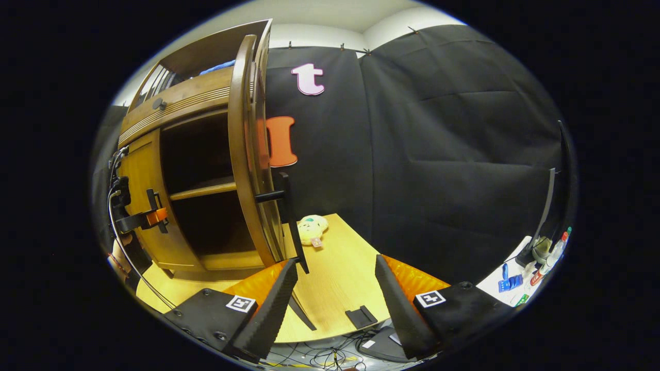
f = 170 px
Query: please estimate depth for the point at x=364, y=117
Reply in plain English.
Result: Close to 39.0 in.
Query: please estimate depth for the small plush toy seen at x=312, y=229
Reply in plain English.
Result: Close to 30.4 in.
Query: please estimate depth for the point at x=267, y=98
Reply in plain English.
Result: Close to 32.3 in.
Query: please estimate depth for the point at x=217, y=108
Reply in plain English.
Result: Close to 11.9 in.
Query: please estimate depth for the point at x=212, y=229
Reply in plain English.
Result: Close to 27.0 in.
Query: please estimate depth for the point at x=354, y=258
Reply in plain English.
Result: Close to 23.7 in.
